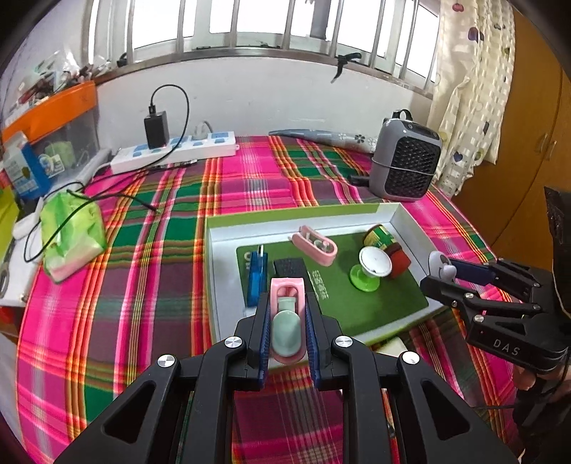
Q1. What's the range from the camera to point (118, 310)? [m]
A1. About 0.157 metres

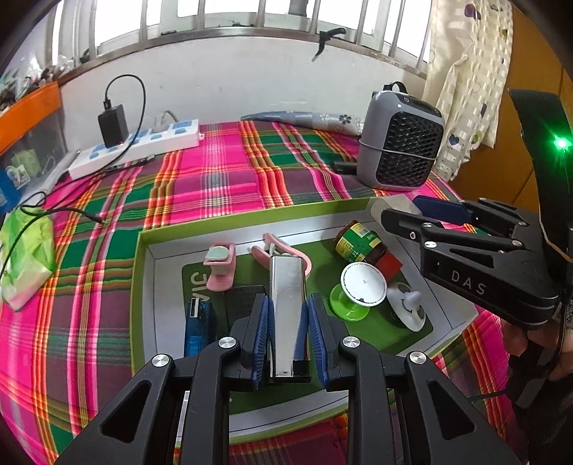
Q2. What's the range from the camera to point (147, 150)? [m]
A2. About 0.271 metres

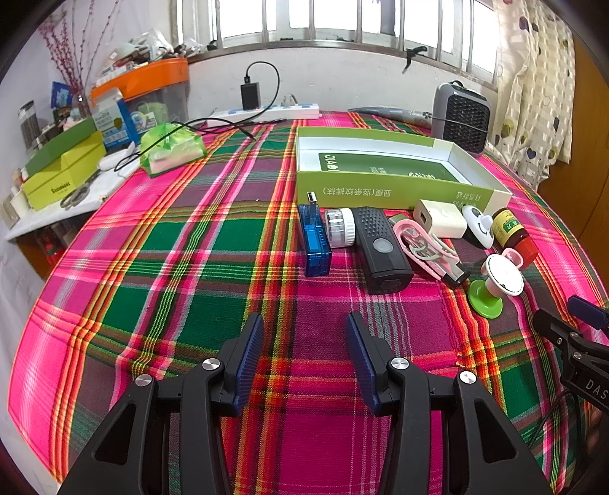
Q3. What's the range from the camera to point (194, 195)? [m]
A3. About 0.227 metres

